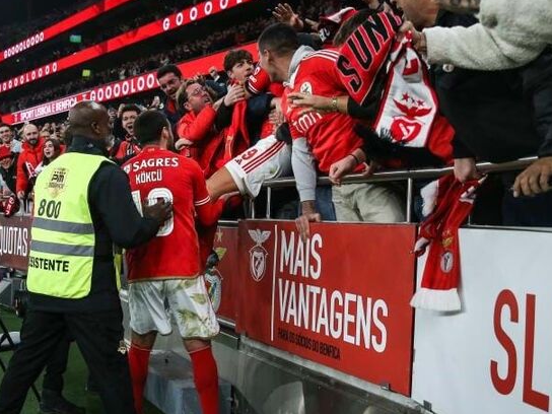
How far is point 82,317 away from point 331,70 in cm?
184

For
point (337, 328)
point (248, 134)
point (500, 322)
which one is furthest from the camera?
point (248, 134)

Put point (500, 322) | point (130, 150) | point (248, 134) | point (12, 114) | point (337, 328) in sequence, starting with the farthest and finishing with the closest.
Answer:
1. point (12, 114)
2. point (130, 150)
3. point (248, 134)
4. point (337, 328)
5. point (500, 322)

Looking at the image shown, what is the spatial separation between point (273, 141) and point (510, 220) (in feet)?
6.63

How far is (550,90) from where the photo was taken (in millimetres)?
2079

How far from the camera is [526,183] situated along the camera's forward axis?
6.77 ft

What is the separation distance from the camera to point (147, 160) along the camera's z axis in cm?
394

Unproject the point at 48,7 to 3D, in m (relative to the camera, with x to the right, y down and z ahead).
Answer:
(-15.59, -13.66, 44.74)

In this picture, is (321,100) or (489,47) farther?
(321,100)

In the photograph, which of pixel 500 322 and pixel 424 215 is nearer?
pixel 500 322

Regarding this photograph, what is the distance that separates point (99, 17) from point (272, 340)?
30.4 meters

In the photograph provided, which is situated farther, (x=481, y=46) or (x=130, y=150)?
(x=130, y=150)

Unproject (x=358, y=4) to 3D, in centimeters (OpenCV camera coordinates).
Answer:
(56, -139, 464)

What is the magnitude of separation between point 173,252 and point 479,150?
2087 millimetres

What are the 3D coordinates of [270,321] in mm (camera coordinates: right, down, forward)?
(-37, 721, 4197)

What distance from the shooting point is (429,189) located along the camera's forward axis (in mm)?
2878

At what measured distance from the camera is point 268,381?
409 cm

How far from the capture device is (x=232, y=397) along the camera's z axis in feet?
14.4

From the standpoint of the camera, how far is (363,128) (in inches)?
126

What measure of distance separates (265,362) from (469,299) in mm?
1879

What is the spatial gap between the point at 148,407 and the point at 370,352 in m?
2.09

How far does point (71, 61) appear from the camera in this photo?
107 ft

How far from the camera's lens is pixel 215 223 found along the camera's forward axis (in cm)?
427
